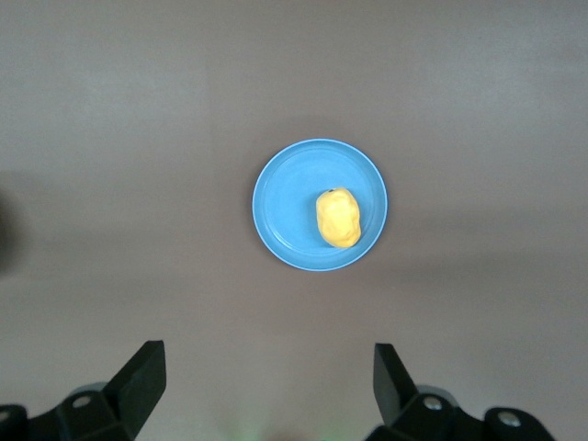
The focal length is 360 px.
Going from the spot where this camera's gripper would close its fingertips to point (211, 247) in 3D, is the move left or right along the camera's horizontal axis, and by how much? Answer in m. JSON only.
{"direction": "left", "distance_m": 0.123}

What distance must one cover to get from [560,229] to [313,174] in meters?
0.40

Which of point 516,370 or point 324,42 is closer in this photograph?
point 324,42

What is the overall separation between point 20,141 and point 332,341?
57.5 cm

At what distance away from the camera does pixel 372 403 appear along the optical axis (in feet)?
2.01

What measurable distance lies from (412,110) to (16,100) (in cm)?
57.9

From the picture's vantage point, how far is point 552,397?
60.7 cm

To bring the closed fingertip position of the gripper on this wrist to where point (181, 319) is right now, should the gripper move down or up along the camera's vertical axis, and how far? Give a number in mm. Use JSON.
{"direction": "down", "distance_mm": 102}

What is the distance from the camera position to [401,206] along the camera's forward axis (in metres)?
0.55

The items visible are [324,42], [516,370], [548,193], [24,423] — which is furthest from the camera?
[516,370]

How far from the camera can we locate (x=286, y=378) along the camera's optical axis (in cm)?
60.6

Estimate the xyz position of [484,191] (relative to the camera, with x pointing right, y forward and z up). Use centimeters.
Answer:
(28.7, 53.8, 4.6)

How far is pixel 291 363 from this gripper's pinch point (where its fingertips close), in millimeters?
472

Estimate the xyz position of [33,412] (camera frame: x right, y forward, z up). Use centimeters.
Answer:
(-46.9, 63.0, -34.0)

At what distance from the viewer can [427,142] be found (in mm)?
525

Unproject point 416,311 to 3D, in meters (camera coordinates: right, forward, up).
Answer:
(0.196, 0.579, -0.147)

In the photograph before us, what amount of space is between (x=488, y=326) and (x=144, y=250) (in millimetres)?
573

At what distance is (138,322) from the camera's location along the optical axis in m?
0.59

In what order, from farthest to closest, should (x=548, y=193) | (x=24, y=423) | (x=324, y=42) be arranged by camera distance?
(x=548, y=193)
(x=324, y=42)
(x=24, y=423)

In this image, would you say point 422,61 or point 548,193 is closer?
point 422,61

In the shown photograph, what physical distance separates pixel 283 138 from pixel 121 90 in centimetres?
24.4

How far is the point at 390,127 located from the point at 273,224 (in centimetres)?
22.6

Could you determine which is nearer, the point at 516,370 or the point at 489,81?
the point at 489,81

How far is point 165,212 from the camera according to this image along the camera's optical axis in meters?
0.55

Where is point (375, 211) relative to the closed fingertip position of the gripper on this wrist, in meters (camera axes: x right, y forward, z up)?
(0.130, 0.375, 0.075)

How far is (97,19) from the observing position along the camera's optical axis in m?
0.49

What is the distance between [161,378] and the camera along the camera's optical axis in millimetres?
148
